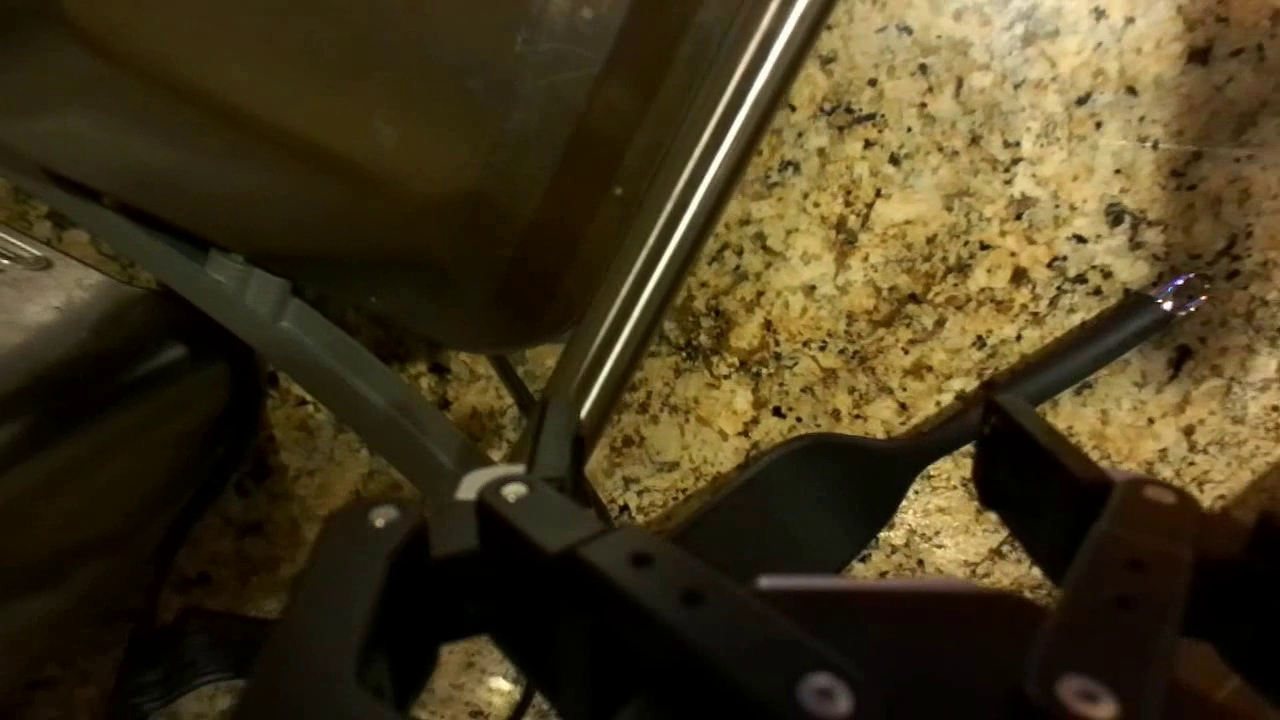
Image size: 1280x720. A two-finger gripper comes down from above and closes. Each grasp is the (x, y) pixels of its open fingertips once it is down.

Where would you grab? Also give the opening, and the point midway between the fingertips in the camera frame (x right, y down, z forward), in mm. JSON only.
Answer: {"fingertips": [[1071, 314], [1100, 376]], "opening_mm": 42, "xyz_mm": [241, -9, 401]}

